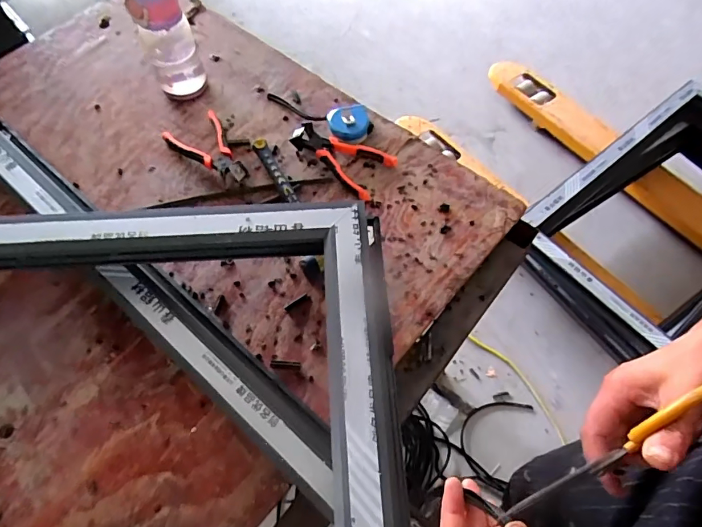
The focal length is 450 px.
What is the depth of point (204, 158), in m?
0.698
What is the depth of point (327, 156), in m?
0.700
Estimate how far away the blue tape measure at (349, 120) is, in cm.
74.4
